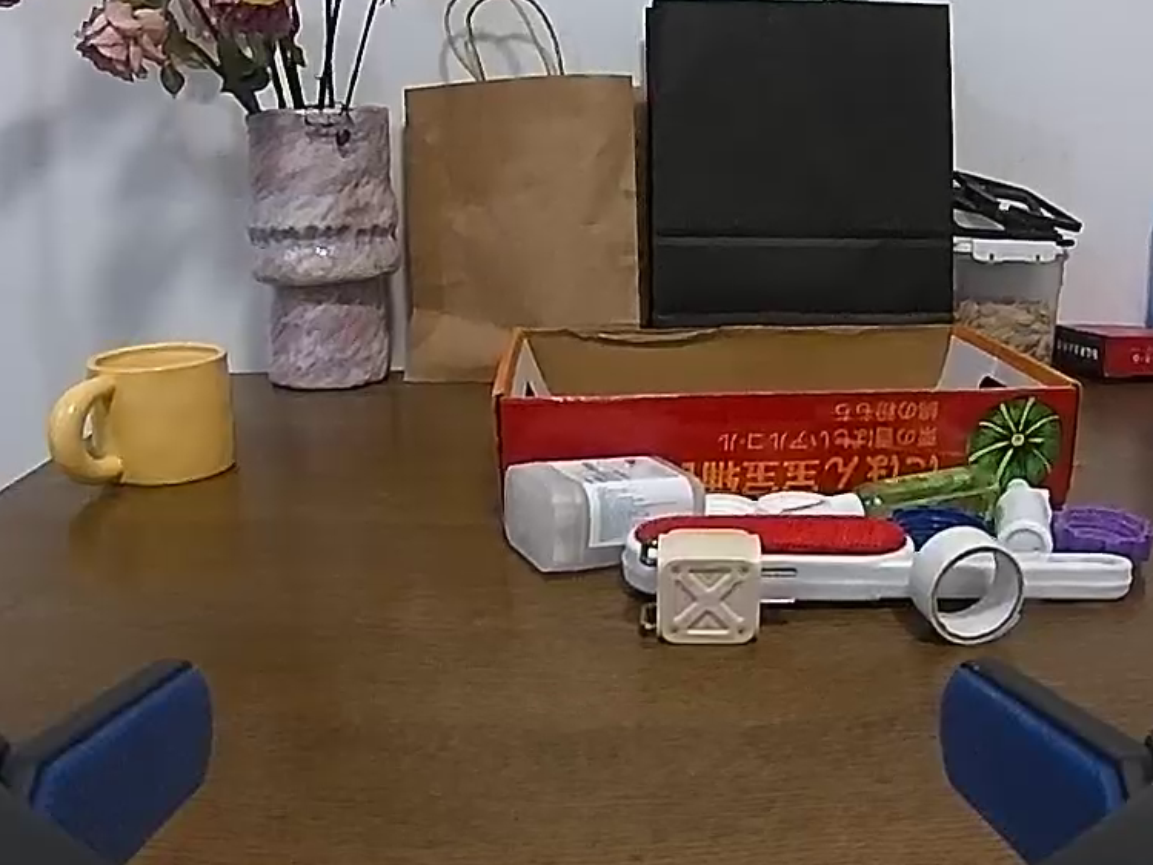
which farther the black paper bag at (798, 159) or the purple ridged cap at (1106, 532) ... black paper bag
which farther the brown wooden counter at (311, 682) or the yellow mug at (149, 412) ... yellow mug
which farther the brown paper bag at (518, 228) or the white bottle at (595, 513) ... brown paper bag
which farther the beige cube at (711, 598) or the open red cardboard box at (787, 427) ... open red cardboard box
